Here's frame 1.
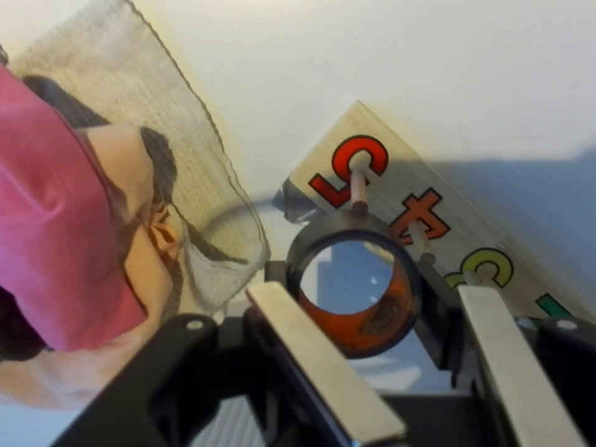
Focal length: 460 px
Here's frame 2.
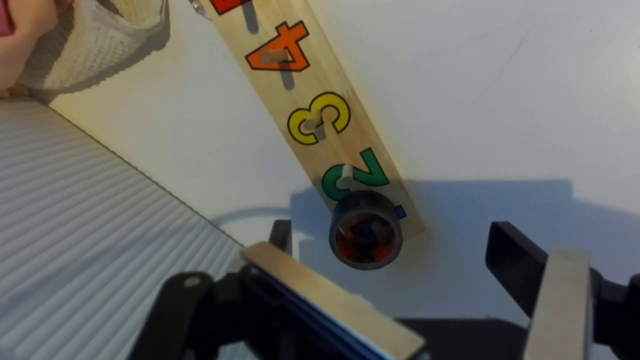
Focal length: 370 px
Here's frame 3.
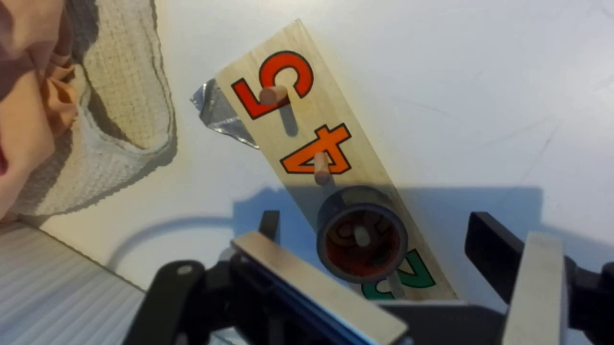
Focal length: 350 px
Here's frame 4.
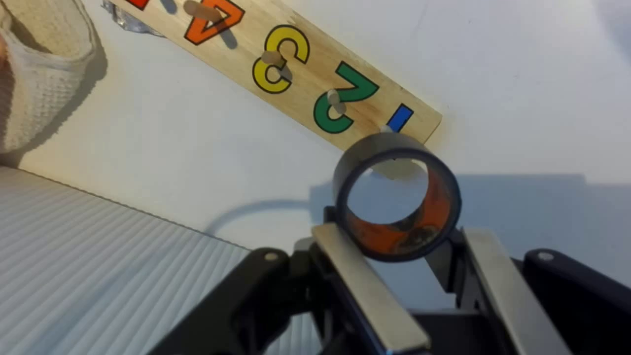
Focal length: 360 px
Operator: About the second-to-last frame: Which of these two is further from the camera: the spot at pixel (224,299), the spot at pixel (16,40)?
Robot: The spot at pixel (16,40).
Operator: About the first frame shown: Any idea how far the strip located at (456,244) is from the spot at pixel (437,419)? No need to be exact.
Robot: Approx. 17 centimeters.
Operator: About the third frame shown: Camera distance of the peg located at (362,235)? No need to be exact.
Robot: Approx. 19 centimeters.
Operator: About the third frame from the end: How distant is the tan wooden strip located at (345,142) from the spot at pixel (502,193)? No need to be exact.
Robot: Approx. 11 centimeters.
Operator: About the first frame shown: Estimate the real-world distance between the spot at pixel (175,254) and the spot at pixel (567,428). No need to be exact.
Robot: Approx. 23 centimeters.
